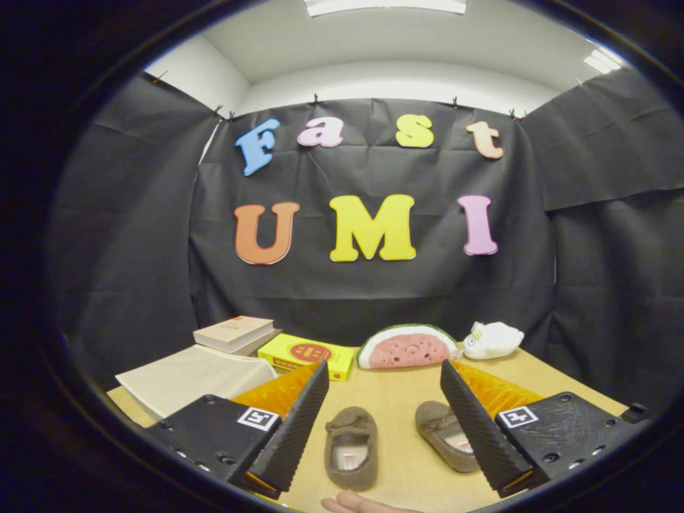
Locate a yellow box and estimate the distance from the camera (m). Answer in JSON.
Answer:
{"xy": [306, 354], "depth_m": 0.608}

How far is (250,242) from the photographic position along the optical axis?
1040mm

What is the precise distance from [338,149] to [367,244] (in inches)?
22.14

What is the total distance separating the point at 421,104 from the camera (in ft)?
3.21

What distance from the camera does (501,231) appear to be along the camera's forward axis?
0.82 m

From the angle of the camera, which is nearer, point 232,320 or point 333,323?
point 232,320

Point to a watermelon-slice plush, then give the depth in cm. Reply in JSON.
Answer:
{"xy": [407, 348], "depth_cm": 56.9}

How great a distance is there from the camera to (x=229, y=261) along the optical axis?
103.2 centimetres

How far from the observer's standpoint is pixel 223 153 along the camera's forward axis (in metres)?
1.12

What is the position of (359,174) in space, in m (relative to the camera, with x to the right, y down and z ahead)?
(0.065, -0.423, 0.982)

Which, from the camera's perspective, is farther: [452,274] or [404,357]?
[452,274]

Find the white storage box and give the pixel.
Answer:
[196, 377]

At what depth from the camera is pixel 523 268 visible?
76.8cm

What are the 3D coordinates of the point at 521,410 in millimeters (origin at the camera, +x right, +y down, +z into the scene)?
(64, 71, 47)

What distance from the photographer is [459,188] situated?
89.3cm

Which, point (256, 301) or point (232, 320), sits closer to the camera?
point (232, 320)

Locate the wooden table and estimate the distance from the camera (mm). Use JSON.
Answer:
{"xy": [392, 399], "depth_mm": 422}

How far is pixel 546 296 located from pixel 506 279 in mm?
236

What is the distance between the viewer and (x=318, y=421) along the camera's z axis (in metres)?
0.34

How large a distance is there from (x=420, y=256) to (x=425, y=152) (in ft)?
1.93

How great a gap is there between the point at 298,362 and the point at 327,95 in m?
1.58

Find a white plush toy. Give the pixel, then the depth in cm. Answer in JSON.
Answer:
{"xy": [492, 339], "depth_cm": 51.9}
